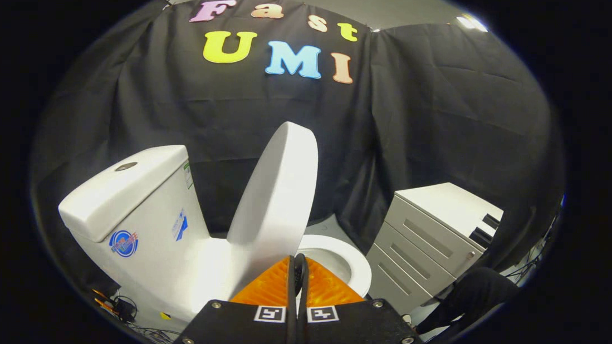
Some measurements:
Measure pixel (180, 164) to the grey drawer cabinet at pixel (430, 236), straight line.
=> 642mm
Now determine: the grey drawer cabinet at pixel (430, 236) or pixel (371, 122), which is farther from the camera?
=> pixel (371, 122)
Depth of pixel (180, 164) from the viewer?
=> 311mm
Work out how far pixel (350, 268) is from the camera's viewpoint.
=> 393mm
